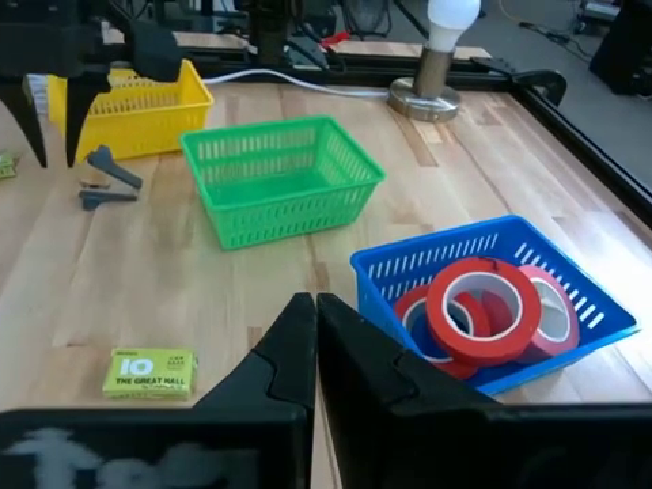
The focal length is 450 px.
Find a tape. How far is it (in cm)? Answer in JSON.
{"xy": [472, 276], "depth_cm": 26.5}
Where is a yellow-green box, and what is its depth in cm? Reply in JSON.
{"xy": [152, 374], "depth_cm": 27.1}
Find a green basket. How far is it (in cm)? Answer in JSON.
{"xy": [288, 175], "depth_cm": 45.3}
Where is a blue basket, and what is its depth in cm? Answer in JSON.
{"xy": [397, 265], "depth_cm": 31.7}
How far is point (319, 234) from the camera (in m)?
0.394
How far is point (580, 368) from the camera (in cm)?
31.3
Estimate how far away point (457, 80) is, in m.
0.644
